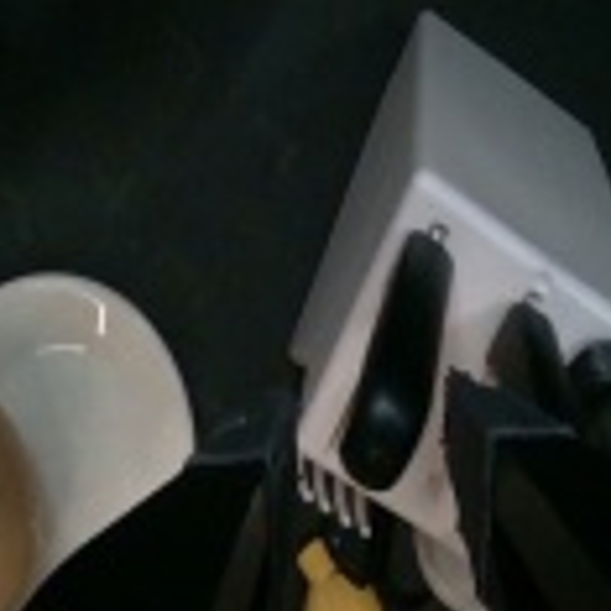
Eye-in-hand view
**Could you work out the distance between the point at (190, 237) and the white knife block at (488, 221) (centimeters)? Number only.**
14.8

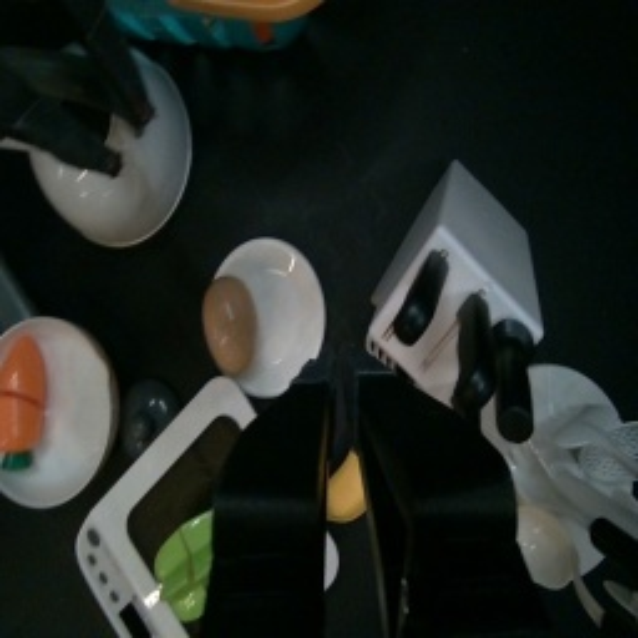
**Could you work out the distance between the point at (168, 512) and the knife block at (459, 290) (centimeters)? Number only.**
25.9

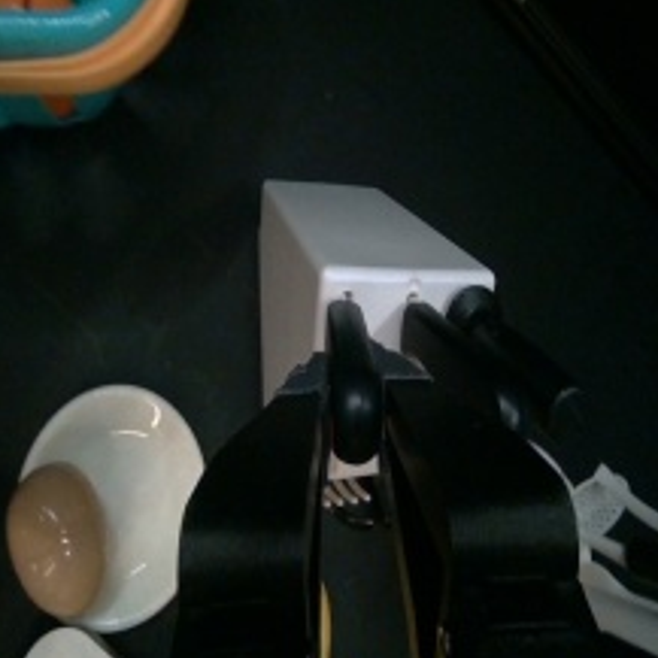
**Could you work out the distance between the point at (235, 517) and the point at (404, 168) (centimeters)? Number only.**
30.3

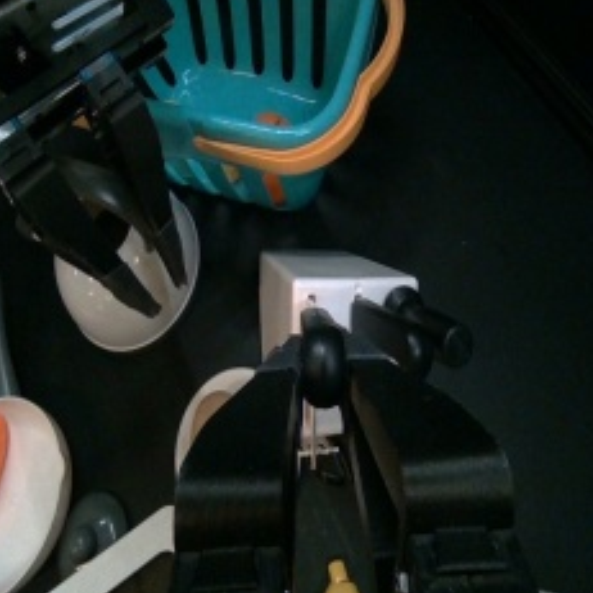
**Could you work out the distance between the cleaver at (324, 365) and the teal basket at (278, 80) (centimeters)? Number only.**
35.3

